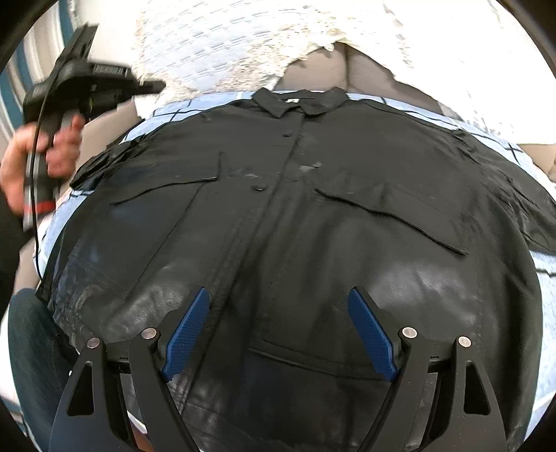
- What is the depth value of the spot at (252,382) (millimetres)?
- around 101 mm
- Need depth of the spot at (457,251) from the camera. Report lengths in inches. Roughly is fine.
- around 5 in
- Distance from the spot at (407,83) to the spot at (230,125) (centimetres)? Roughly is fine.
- around 38 cm
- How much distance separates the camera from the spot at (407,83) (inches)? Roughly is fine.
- around 12 in
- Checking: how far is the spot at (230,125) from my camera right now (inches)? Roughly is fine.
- around 13 in
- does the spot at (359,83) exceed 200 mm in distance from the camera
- yes
